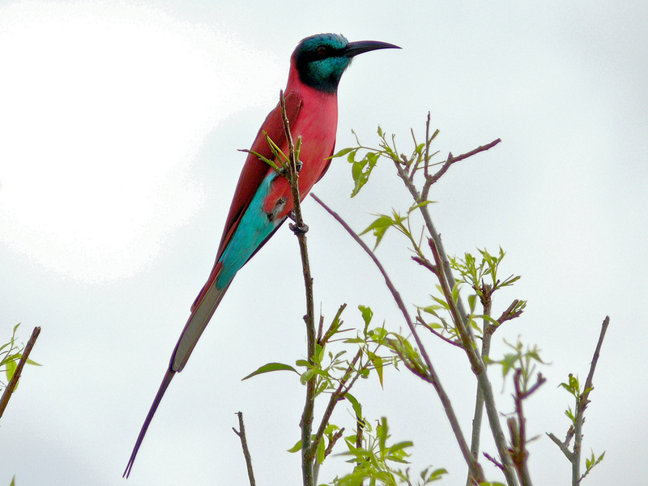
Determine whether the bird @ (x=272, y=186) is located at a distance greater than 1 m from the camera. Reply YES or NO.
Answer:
NO
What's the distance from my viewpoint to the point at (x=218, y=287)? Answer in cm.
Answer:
59.4 cm
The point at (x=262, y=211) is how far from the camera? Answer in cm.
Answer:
59.6 cm
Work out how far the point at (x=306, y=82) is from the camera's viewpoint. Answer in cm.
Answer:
64.8 cm
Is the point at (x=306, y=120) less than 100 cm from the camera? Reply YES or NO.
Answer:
YES
